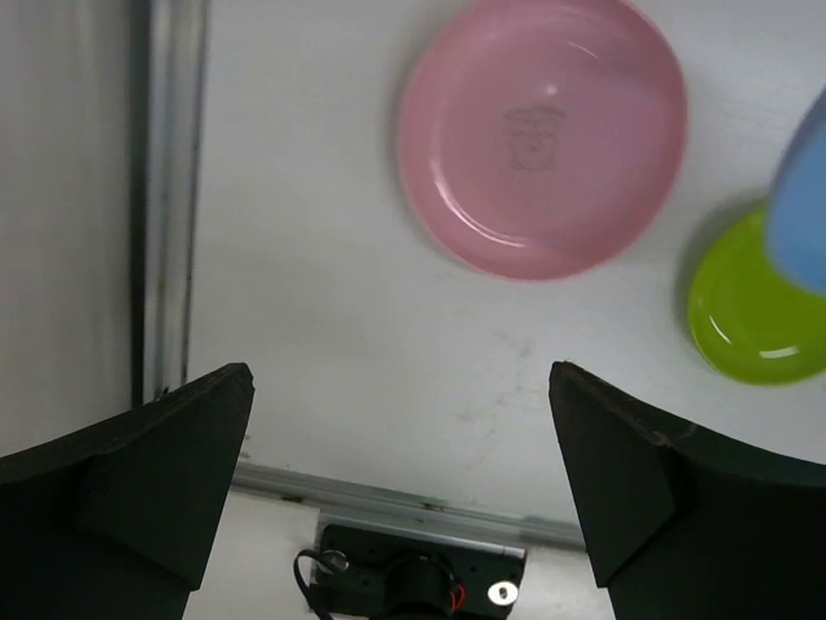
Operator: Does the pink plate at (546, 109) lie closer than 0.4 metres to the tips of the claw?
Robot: Yep
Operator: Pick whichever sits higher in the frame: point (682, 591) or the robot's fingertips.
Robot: The robot's fingertips
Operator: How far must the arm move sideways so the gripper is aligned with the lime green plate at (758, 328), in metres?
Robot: Right 0.281 metres
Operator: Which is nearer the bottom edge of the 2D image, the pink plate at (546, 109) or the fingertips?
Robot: The fingertips
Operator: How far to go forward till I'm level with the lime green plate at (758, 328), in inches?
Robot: 6.4 inches
